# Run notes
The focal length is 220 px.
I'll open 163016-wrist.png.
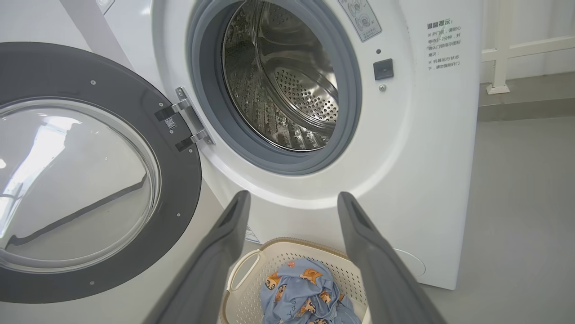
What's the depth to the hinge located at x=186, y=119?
It's about 0.469 m away.

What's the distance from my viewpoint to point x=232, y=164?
About 0.532 m from the camera.

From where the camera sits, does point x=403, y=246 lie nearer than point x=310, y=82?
Yep.

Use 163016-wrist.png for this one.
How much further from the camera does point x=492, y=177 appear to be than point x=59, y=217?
About 0.242 m.

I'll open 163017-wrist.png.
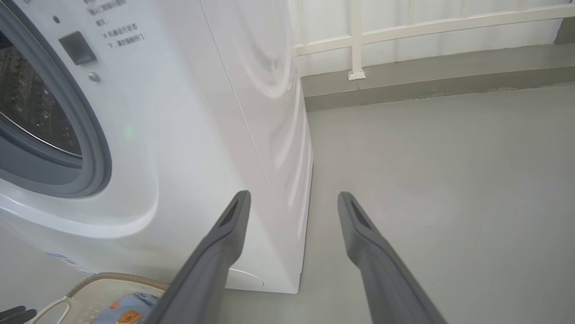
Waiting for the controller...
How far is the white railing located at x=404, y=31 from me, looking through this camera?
Close to 0.767 m.

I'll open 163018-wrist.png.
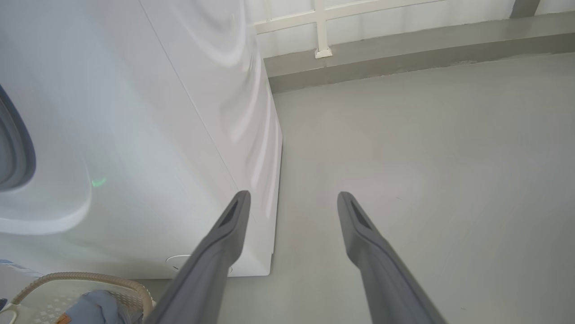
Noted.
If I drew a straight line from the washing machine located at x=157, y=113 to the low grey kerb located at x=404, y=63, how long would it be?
It's about 0.942 m.

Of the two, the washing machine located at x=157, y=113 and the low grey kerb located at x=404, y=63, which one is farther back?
The low grey kerb is the more distant one.

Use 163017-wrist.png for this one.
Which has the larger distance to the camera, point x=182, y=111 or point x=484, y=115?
Point x=484, y=115 lies farther out.

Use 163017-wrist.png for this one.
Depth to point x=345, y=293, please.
Roughly 0.404 m.

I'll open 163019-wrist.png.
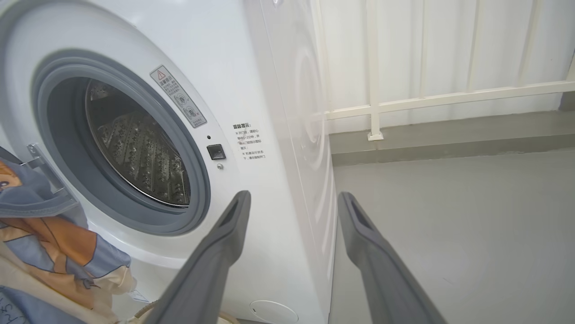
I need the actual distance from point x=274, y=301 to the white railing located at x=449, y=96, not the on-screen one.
Approximately 0.991 m.

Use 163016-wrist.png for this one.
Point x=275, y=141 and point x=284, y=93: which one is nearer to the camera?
Pretty sure it's point x=275, y=141.

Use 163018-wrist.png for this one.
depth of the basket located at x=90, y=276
Maybe 0.326 m.

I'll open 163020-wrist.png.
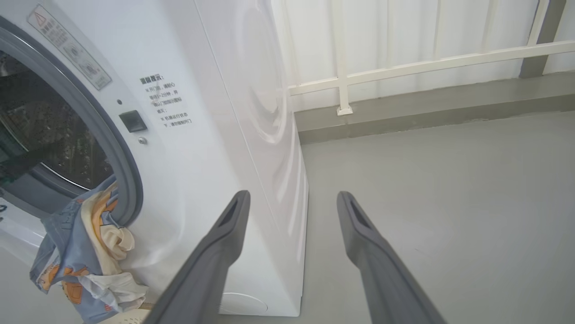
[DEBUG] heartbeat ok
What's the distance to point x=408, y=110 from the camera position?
Roughly 0.954 m from the viewpoint.

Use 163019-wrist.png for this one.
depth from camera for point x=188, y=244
It's 0.431 m away.

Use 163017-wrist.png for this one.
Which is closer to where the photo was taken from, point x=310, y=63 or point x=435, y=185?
Should be point x=435, y=185.

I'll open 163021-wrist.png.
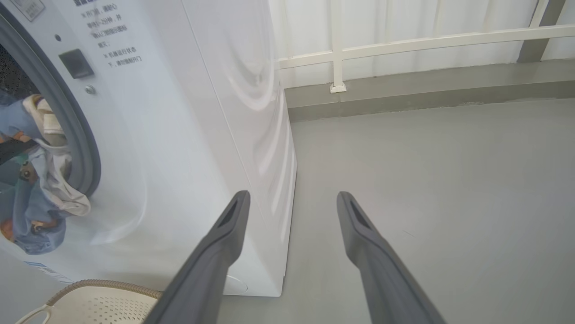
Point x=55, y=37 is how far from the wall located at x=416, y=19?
Approximately 1.030 m.

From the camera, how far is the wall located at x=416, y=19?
0.803 m from the camera.

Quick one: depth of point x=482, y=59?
0.934 m from the camera.

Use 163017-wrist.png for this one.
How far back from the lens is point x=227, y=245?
I'd say 0.071 m.

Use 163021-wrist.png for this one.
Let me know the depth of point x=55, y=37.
Approximately 0.164 m.

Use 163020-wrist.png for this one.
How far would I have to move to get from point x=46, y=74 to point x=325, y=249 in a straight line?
It comes to 0.590 m.

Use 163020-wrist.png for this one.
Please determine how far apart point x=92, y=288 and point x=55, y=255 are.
~0.079 m

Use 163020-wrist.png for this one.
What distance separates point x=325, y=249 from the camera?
It's about 0.572 m away.

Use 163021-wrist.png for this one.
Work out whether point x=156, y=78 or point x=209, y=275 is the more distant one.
Point x=156, y=78 is further away.

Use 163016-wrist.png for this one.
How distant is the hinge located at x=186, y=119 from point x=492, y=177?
Best guess: 0.849 m.

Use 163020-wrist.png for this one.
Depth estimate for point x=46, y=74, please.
0.201 m or so.

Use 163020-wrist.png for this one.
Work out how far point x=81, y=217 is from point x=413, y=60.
It comes to 1.134 m.

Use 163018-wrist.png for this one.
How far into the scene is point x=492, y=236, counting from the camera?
It's roughly 0.378 m from the lens.

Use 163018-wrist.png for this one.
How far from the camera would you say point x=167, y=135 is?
The depth is 0.169 m.

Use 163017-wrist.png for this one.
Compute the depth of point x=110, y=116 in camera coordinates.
Maybe 0.202 m.

